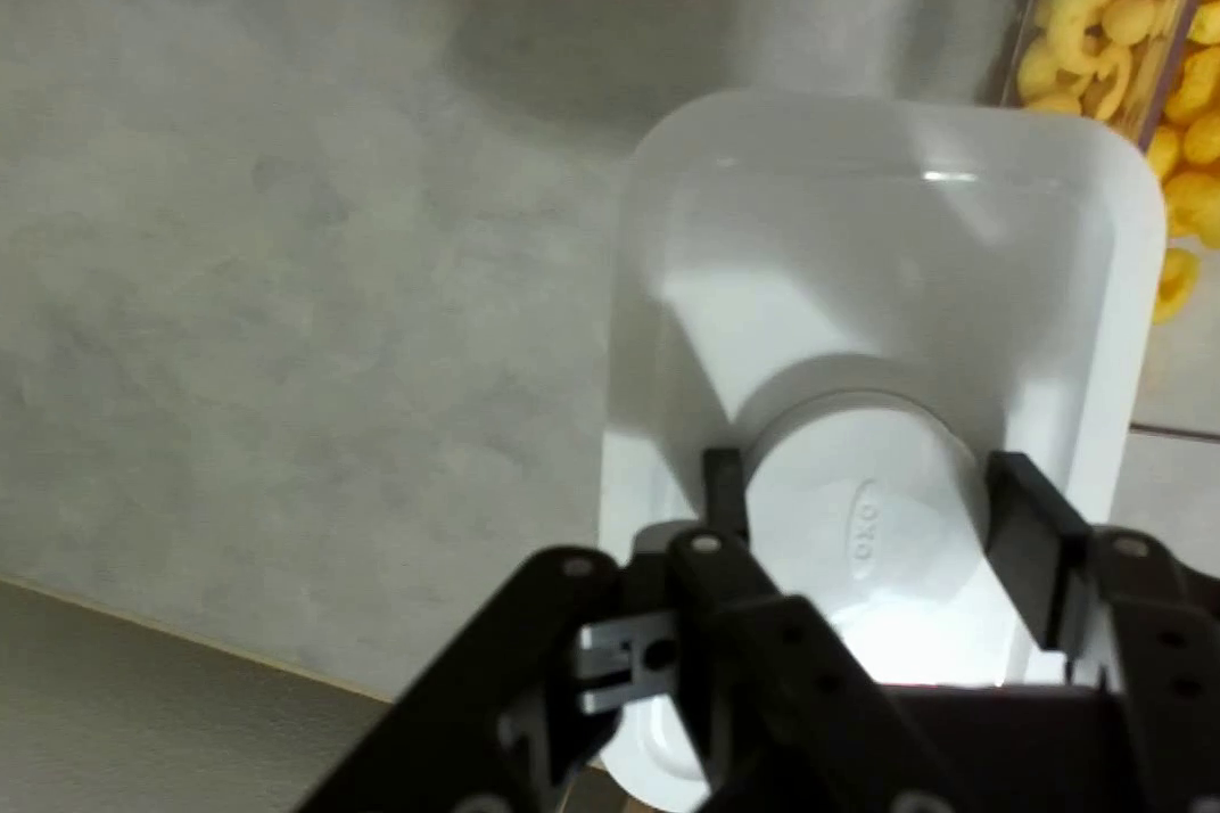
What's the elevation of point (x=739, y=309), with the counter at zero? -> It's 0.250m up.
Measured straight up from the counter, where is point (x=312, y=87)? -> Its height is 0.000m.
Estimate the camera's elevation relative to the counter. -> It's 0.400m up.
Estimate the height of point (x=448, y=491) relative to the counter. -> Its height is 0.000m.
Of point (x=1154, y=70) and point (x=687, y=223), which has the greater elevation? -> It's point (x=687, y=223).
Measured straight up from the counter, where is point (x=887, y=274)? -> Its height is 0.246m.
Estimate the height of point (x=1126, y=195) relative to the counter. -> Its height is 0.243m.
